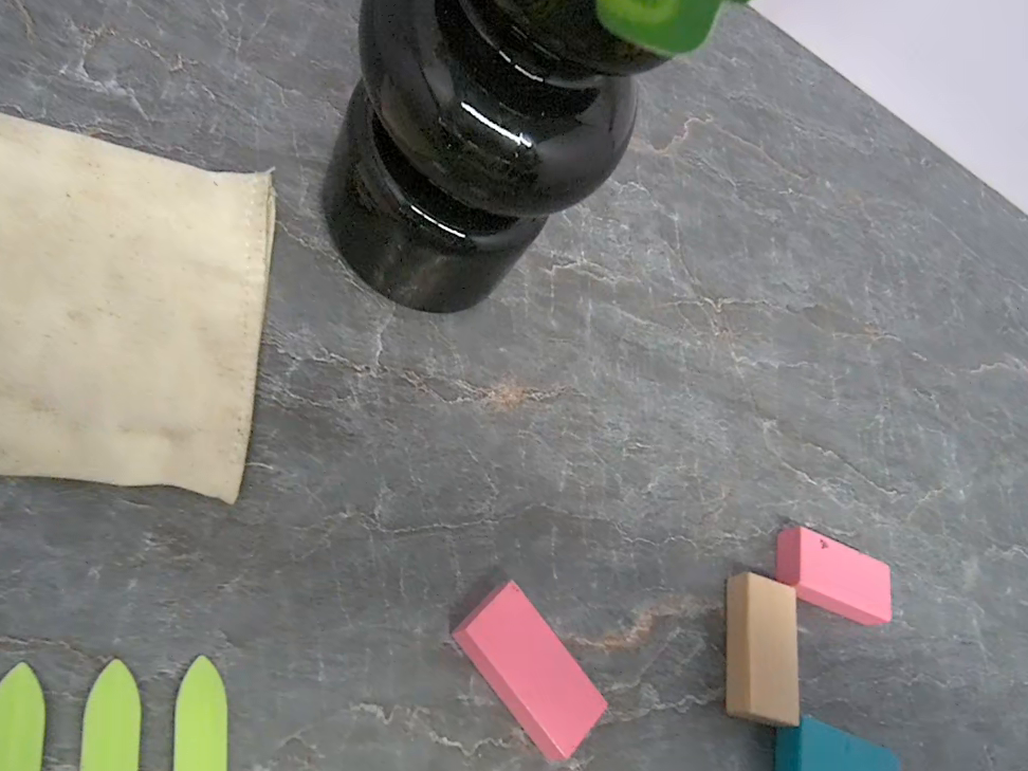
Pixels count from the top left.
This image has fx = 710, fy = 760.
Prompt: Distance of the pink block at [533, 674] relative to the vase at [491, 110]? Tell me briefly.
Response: Best guess: 185 mm.

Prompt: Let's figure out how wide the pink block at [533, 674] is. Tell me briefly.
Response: 31 mm

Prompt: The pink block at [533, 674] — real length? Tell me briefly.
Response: About 61 mm, I think.

